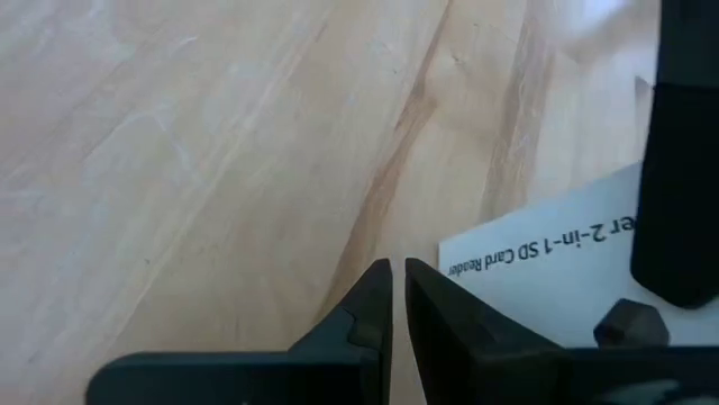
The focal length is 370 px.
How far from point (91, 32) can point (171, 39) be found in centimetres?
2.2

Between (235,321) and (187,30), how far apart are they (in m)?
0.098

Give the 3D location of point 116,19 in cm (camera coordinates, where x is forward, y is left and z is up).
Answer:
(11.5, 7.9, 6.0)

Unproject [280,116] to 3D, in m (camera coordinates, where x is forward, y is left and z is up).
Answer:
(0.126, 0.029, 0.031)

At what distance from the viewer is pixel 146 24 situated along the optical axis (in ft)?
0.388

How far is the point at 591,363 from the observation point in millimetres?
35

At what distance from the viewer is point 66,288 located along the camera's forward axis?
9.1 centimetres

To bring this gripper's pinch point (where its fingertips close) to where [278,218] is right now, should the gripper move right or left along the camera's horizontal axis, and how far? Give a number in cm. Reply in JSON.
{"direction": "left", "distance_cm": 3.5}

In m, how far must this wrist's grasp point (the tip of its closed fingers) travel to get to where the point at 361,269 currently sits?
0.011

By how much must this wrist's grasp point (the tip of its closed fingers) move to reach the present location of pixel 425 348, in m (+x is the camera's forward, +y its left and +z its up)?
(-0.025, -0.004, -0.014)

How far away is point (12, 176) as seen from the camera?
3.65 inches

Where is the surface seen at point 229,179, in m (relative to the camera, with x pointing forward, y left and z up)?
(0.113, 0.041, 0.008)

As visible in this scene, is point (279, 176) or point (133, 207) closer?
point (133, 207)

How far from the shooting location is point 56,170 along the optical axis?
0.318ft

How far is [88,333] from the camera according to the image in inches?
3.53

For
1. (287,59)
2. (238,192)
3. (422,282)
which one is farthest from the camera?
(287,59)

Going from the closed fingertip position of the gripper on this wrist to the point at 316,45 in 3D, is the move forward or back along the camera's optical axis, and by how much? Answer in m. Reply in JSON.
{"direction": "forward", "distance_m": 0.031}

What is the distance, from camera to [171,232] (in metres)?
0.098

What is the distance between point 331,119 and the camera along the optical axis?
0.432 feet

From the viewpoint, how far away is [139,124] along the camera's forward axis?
0.109 metres

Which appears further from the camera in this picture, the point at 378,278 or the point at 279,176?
the point at 279,176

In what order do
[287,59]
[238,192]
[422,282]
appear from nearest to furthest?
[422,282], [238,192], [287,59]

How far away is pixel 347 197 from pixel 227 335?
5.4 centimetres

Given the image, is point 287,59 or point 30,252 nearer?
point 30,252

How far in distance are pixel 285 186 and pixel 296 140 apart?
1.8cm

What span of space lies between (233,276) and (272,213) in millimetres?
21

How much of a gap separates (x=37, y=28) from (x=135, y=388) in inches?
4.79
